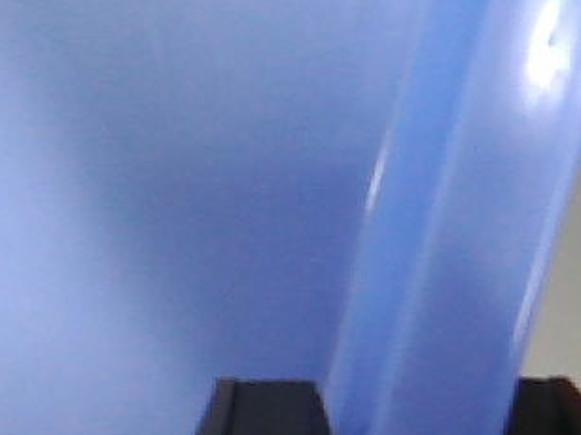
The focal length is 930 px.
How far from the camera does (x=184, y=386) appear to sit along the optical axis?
0.158 metres

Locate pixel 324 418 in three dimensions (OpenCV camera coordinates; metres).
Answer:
(0.004, 0.022, 0.103)

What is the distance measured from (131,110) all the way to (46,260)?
0.029 meters

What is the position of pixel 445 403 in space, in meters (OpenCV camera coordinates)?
(0.016, 0.019, 0.096)

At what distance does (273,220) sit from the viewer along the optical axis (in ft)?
0.496

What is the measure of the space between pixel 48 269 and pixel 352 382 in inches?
2.18

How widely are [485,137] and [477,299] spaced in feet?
0.062

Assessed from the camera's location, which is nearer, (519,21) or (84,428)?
(519,21)

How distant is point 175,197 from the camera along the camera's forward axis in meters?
0.150

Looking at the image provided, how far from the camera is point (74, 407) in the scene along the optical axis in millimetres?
161

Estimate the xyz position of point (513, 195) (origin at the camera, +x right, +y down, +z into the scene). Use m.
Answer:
(0.025, -0.002, 0.104)

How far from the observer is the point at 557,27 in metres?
0.106

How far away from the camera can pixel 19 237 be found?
155mm

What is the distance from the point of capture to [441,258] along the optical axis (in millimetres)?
109

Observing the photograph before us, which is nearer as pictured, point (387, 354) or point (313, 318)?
point (387, 354)

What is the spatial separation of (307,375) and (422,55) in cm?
5.5

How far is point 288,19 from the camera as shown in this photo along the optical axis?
0.460 ft

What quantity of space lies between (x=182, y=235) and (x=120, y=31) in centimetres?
3.3

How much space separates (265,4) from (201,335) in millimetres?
55

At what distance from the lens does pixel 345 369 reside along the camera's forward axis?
14.8cm

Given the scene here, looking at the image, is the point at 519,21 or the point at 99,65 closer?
the point at 519,21
